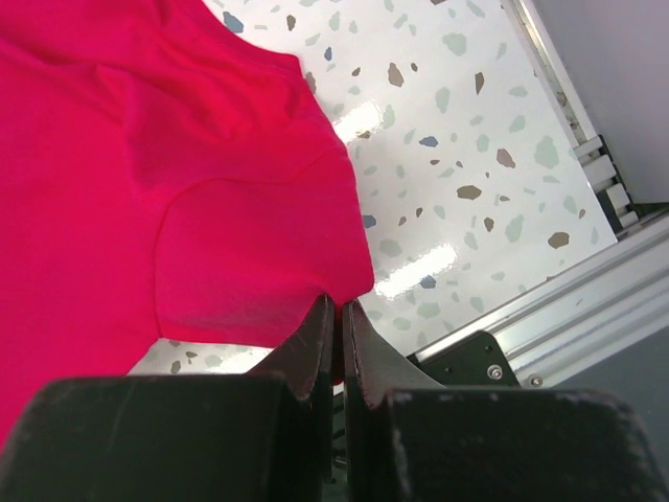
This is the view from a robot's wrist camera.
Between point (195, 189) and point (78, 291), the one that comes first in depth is point (195, 189).
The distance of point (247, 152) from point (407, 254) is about 16.0cm.
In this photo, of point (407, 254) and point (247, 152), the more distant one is point (407, 254).
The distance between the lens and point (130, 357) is 35.4cm.
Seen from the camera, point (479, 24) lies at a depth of 34.4cm.
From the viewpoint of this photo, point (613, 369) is 37.2cm away.
